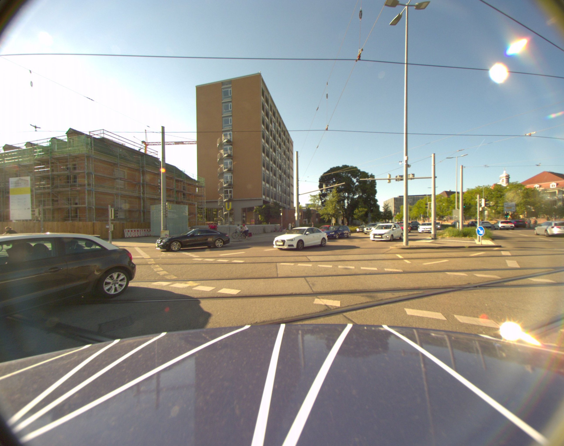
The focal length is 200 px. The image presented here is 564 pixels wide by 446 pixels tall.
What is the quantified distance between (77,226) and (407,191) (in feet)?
101

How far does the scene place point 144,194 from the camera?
30.7 meters

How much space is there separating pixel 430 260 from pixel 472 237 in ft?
45.7

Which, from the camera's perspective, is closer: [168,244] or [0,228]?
[168,244]

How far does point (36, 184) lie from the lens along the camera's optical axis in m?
24.7

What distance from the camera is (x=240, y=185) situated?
4940 centimetres

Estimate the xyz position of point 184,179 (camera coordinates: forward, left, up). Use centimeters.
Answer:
(3685, 1840, 850)

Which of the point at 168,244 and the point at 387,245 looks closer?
the point at 168,244

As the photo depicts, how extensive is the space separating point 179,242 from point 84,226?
16940 mm

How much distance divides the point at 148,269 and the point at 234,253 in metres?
4.61

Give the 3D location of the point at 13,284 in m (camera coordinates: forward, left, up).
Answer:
(2.94, 4.01, -0.88)

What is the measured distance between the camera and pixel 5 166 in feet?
89.7

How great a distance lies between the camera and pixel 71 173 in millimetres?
23253

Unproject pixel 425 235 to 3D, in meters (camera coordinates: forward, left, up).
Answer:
(24.90, -17.94, -1.28)

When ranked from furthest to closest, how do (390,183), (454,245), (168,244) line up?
(390,183)
(454,245)
(168,244)

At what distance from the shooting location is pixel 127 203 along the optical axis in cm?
2852

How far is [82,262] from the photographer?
149 inches

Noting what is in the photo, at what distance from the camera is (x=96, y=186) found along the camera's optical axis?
81.0 feet

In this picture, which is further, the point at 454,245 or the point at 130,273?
the point at 454,245

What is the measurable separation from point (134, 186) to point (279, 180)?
4325 centimetres

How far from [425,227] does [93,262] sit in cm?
3211

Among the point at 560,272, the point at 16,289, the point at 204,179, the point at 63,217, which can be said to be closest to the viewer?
the point at 16,289

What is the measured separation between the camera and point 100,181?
83.1 ft
